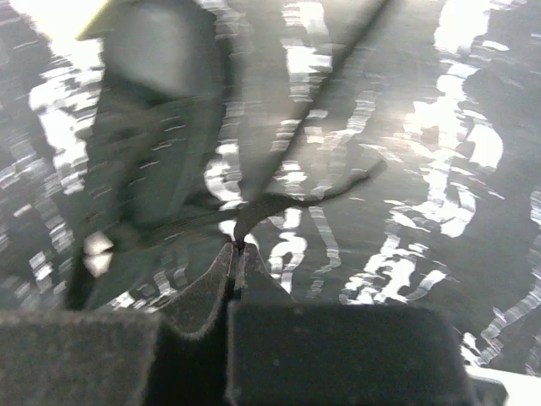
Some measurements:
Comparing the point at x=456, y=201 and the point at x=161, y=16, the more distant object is the point at x=456, y=201.
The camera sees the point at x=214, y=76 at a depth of 22.7 cm.
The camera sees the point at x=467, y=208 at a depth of 25.2 cm.
